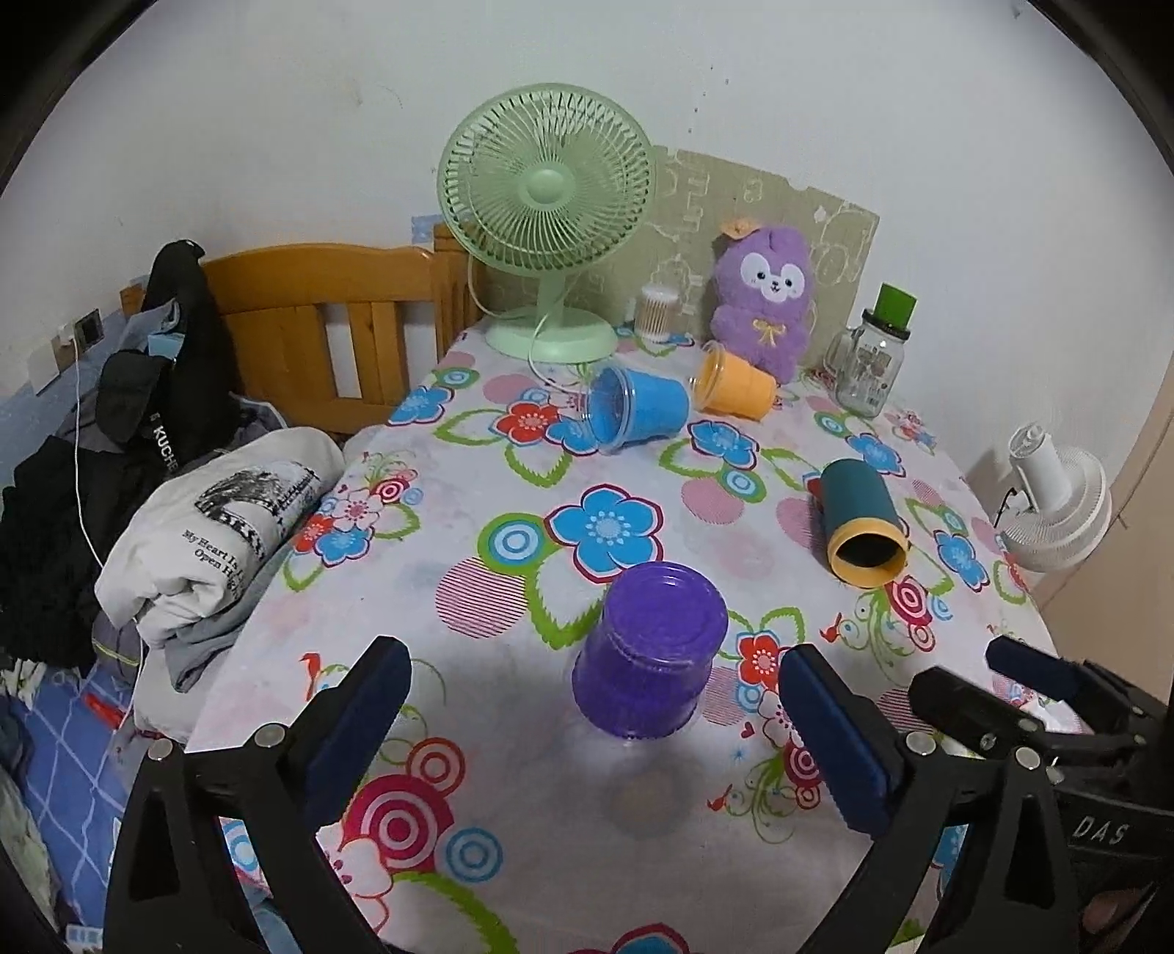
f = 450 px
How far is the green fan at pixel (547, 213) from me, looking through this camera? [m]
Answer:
0.364 metres
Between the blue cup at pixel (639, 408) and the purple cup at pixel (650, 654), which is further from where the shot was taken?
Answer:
The blue cup
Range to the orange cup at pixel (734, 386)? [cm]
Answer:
43.1 centimetres
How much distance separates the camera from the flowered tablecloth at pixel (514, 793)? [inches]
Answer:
7.3 inches
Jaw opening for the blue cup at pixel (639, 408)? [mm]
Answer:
89 millimetres
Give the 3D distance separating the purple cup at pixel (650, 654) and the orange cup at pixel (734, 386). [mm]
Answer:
343 millimetres
